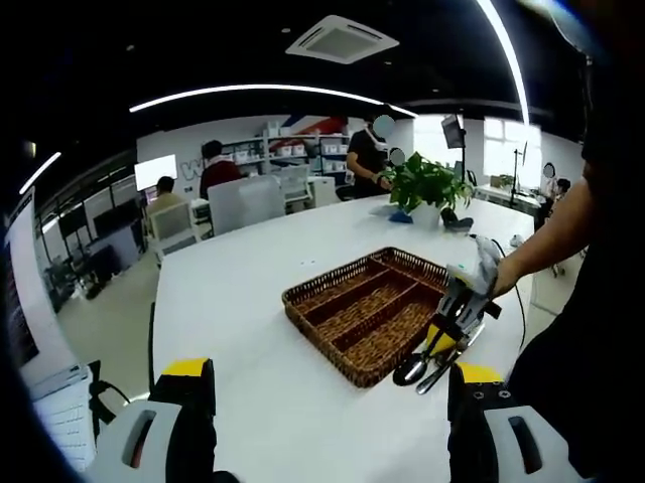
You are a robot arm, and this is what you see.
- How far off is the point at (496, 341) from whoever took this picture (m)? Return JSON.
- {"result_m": 0.314}
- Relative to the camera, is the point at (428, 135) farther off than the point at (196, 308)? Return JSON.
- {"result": true}
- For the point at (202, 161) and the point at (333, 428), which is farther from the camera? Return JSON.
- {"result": "point at (202, 161)"}
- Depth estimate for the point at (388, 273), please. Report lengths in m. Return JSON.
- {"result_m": 0.501}
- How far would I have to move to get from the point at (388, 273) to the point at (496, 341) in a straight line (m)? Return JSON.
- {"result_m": 0.300}
